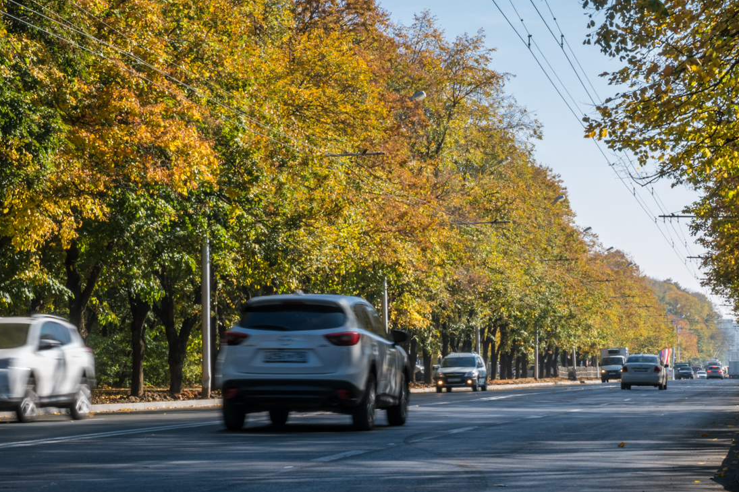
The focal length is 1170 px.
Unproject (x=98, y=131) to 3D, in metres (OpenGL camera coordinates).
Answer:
(-5.87, 2.47, -25.33)

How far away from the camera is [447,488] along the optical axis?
31.9 feet

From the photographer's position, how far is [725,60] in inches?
700

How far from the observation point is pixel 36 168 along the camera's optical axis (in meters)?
22.8

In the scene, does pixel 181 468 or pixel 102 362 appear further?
pixel 102 362

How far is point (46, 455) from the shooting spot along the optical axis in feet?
40.1

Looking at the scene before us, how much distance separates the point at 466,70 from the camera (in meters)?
55.3

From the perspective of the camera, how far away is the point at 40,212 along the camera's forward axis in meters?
24.2

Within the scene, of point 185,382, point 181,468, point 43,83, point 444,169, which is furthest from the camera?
point 185,382

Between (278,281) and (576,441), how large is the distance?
22035 mm

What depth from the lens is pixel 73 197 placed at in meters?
24.6

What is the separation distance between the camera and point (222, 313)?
44.3m

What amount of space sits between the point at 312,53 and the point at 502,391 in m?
15.1

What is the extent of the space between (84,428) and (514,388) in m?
43.3

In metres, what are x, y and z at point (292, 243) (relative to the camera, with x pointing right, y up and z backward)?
(-2.35, 0.07, -35.82)

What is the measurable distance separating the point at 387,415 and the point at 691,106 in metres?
6.69

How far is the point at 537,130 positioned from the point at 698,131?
4624cm

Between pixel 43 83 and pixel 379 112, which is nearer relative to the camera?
pixel 43 83

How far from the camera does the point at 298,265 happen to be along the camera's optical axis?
36.4 metres

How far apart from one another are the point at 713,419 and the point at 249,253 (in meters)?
17.3

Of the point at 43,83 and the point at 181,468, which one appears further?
the point at 43,83

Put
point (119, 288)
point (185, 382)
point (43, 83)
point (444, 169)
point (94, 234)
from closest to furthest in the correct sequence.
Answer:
point (43, 83) < point (94, 234) < point (119, 288) < point (444, 169) < point (185, 382)

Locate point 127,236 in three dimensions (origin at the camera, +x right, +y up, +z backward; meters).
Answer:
(-5.86, 0.22, -28.32)
